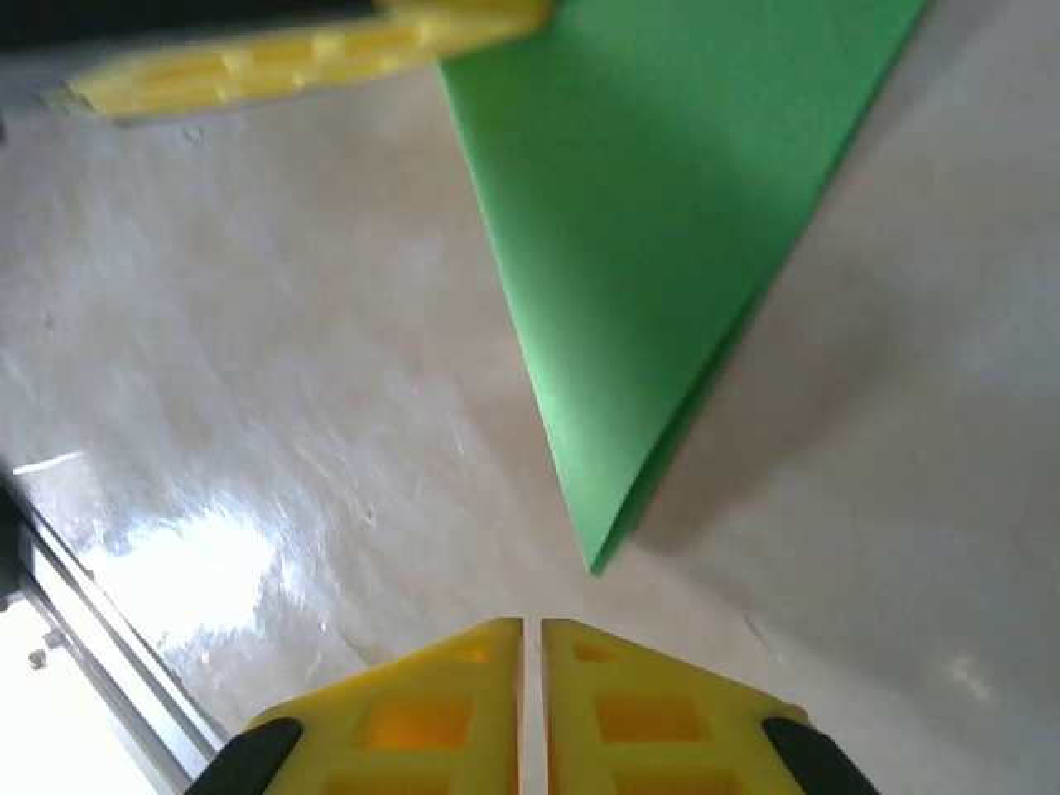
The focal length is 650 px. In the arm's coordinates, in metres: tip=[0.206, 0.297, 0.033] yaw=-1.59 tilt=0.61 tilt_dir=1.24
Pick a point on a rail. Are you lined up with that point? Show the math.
Rail: pixel (100, 663)
Spot straight below the gripper: (614, 574)
Error right in the picture ≈ -0.221 m
Error up in the picture ≈ -0.109 m
Picture right, in the arm's axes = (cos(yaw), sin(yaw)) = (cos(-1.59), sin(-1.59)) = (-0.019, -1.000)
Picture up, in the arm's axes = (-sin(yaw), cos(yaw)) = (1.000, -0.019)
Move = error right × picture right + error up × picture up = -0.221 × (-0.019, -1.000) + (-0.109) × (1.000, -0.019) = (-0.105, 0.223) m
Target = tip + move = (0.206, 0.297) + (-0.105, 0.223) = (0.101, 0.520) m
Distance to move = √((-0.105)² + 0.223²) = 0.246 m
Lined up (within 0.02 m)? 0.246 ≥ 0.02, so no
